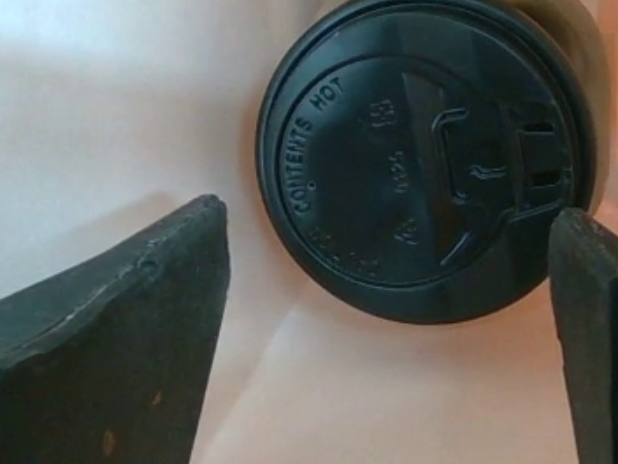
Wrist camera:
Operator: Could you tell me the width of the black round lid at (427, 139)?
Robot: The black round lid at (427, 139) measures 4.5 centimetres across.
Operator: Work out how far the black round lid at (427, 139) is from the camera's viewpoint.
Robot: The distance from the camera to the black round lid at (427, 139) is 10.9 centimetres.
